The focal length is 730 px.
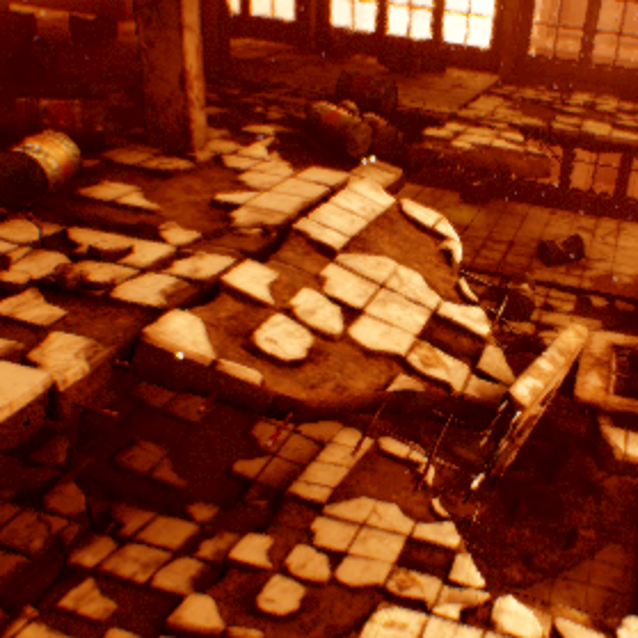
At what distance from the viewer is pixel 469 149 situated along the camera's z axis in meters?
10.7

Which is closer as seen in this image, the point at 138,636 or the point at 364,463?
the point at 138,636

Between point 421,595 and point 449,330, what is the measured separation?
2741 mm

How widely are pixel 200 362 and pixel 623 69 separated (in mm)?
14234

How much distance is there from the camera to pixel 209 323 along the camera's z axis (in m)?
5.99

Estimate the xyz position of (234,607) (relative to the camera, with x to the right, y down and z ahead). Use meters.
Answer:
(-0.73, 2.77, 7.37)

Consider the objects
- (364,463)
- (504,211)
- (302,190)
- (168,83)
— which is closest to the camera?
(302,190)

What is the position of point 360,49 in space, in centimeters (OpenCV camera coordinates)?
(115, -666, 1820)

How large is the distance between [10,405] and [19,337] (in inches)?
39.0

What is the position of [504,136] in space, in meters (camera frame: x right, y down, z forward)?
(3.03, -2.96, 11.44)

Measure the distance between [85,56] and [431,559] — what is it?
476 inches

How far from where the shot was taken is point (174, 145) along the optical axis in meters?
9.62

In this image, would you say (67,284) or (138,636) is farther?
(138,636)

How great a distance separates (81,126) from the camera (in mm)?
9164

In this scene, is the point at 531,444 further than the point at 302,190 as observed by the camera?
Yes

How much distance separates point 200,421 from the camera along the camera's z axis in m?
10.5

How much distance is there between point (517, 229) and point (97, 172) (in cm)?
1004

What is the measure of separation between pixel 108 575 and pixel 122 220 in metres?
3.49

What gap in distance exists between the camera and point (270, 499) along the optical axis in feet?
30.9

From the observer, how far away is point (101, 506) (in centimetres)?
890

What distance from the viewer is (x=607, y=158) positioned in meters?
36.0

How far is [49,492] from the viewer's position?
882 cm

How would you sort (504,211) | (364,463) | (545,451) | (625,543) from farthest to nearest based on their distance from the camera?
1. (504,211)
2. (545,451)
3. (625,543)
4. (364,463)
